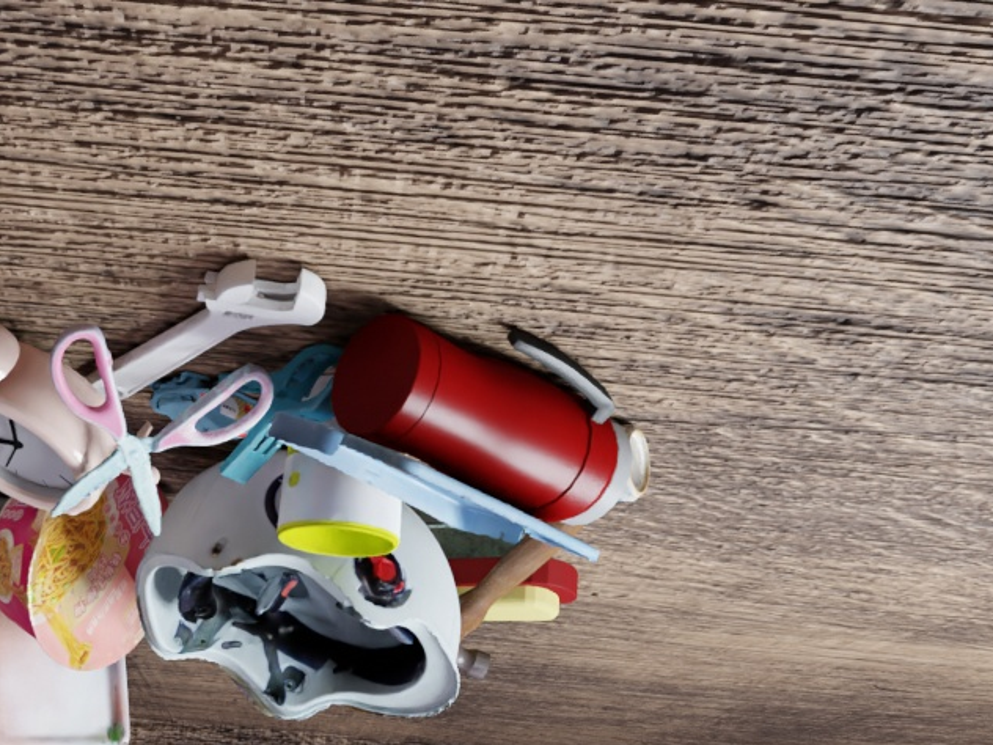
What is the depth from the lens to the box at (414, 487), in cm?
88.6
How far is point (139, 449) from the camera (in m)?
0.906
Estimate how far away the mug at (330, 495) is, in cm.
98.1
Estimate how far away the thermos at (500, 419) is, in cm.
89.9
